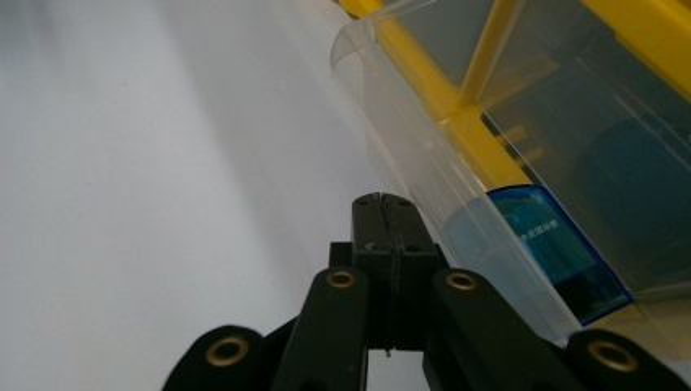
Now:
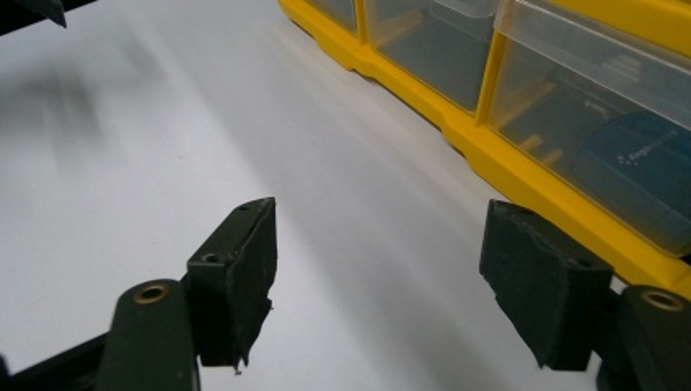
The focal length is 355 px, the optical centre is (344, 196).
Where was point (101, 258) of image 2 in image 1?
[30, 195]
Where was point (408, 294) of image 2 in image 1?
hidden
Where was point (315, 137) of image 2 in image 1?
[280, 80]
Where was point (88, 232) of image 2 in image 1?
[16, 162]
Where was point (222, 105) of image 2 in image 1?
[178, 22]
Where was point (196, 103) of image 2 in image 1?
[148, 15]
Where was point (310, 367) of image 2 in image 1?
hidden
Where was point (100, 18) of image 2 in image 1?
out of view
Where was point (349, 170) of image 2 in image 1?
[312, 127]
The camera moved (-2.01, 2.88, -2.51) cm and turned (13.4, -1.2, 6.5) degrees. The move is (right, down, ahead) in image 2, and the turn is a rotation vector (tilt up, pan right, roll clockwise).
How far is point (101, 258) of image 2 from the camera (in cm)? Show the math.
In image 1: (30, 195)
Lens distortion: small
With the camera's turn undone = (30, 195) rotated by (-13.4, 1.2, -6.5) degrees = (38, 315)
Disparity in x = 38 - 101 = -63 px
Pixels from centre = 38 - 344 = -306 px
Depth = (focal length × move right - pixels from centre × move ahead) / disparity = (355 × (-2.01) - (-306) × (-2.51)) / (-63) = (-713.55 - 768.06) / (-63) = -1481.61 / (-63) = 23.5 cm
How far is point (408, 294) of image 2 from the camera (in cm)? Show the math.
In image 1: hidden, so can't triangulate
Depth by eye ≈ 18.9 cm
